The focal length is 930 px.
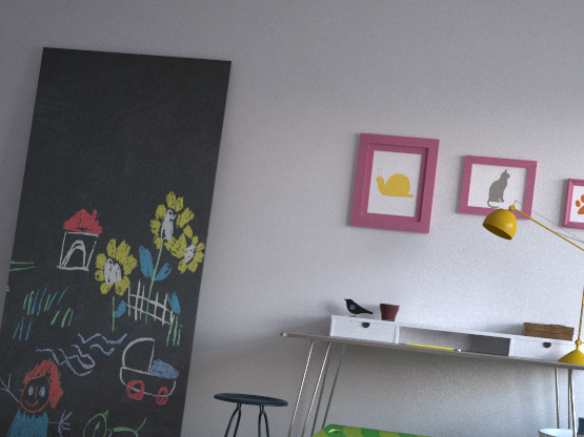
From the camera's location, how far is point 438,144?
4.41 metres

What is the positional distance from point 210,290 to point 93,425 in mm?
852

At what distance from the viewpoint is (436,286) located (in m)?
4.35

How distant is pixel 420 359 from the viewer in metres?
4.32

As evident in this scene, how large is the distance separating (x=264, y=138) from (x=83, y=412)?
5.14ft

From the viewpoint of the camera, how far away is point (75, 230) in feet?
15.0

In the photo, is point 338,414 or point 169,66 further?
point 169,66

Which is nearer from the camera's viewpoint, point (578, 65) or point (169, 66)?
point (578, 65)

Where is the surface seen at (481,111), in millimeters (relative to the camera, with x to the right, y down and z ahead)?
(885, -494, 4416)

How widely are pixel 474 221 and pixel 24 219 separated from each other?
7.10ft

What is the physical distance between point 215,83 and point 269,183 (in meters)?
0.54

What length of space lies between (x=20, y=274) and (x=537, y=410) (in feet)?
8.35

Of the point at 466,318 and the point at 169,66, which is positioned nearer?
the point at 466,318

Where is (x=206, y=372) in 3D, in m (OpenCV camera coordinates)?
(-0.41, 0.75, 4.49)

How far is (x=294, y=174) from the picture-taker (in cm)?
453

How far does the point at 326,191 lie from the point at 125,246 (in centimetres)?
100

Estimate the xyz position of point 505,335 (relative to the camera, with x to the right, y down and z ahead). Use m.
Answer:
(0.95, 0.52, 4.06)

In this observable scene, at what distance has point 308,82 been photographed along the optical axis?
180 inches

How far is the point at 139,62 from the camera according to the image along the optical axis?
470 cm

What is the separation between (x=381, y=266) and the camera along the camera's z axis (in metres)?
4.40

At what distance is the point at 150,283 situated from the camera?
14.6ft
